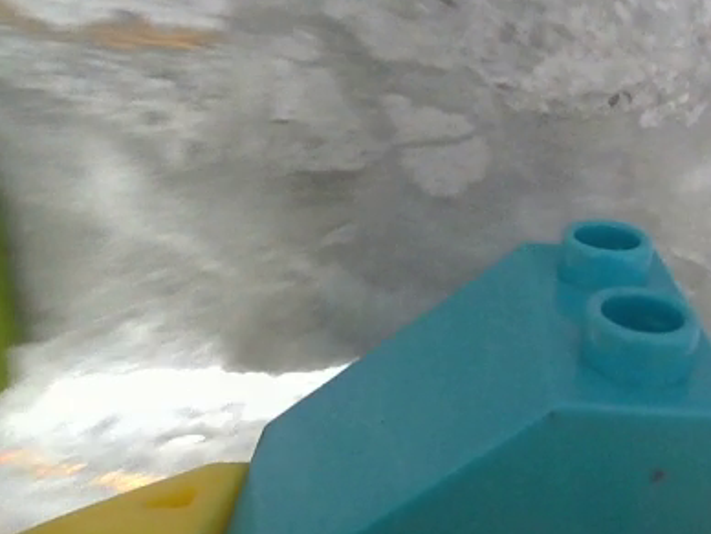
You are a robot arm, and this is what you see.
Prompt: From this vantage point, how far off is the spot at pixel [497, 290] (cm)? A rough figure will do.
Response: Approximately 8 cm

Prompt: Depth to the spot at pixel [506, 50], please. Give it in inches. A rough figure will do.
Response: Approximately 4 in

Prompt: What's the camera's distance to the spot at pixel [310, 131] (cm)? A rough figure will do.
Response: Approximately 10 cm

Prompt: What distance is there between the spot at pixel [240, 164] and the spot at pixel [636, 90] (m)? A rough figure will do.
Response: Approximately 0.06 m

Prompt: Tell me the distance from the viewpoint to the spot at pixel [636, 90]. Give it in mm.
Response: Approximately 93 mm

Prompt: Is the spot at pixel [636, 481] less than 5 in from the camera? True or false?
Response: True

